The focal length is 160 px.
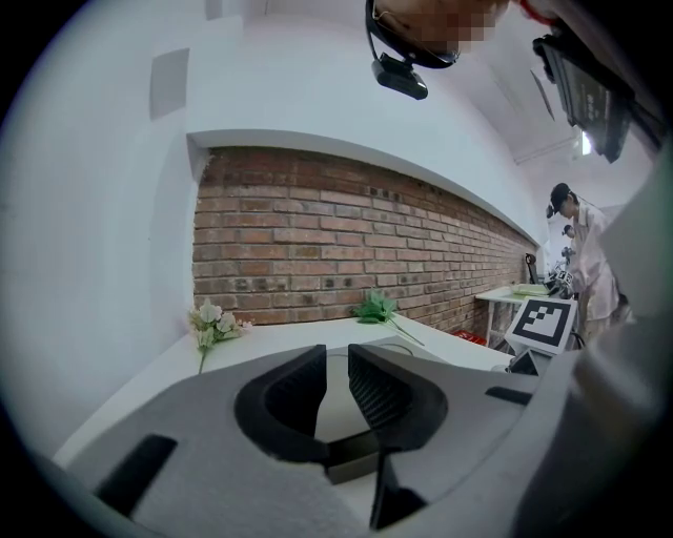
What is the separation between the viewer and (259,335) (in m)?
0.437

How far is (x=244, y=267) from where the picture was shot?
20.16 inches

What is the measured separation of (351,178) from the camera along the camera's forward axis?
657 millimetres

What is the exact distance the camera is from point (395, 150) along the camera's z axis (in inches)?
21.93

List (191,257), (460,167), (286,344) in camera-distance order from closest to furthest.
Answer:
(286,344) → (191,257) → (460,167)

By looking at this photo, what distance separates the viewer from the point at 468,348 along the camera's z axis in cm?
31.6

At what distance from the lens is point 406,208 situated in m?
0.754

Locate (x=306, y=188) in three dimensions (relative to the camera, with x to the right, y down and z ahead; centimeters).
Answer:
(-12.3, -32.0, 59.2)

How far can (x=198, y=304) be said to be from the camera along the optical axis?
1.476 ft

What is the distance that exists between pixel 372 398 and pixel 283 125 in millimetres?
681

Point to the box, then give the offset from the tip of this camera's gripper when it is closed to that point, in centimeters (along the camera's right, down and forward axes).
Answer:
[391,340], offset (11.1, 10.6, 20.8)

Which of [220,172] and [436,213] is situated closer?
[220,172]

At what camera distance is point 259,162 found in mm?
527

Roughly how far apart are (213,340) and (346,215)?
634 millimetres

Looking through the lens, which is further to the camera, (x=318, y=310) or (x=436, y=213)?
(x=436, y=213)

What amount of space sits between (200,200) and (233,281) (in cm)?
33.8

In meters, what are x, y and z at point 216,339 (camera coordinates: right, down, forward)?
(-0.331, 0.197, 0.349)

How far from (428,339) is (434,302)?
0.506 m
